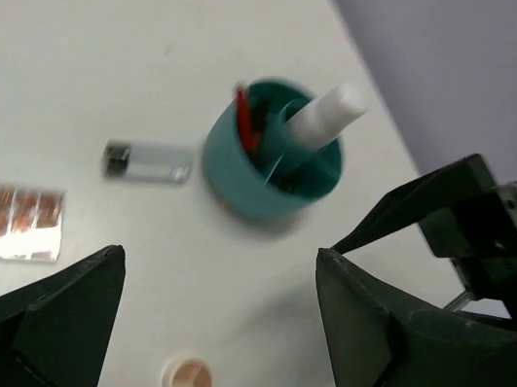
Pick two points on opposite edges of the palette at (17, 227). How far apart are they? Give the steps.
True span ≈ 6.9 cm
Endpoints: (13, 259), (23, 186)
Apparent span = sqrt((23 - 13)^2 + (259 - 186)^2) = 74 px
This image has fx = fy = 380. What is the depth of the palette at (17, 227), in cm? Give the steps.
Depth = focal length * true span / apparent span = 380 * 6.9 / 74 = 35.4 cm
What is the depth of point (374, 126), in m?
0.662
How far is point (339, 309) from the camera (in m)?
0.115
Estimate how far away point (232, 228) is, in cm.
46.2
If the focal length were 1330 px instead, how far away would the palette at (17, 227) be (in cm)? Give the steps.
Depth = focal length * true span / apparent span = 1330 * 6.9 / 74 = 124.0 cm
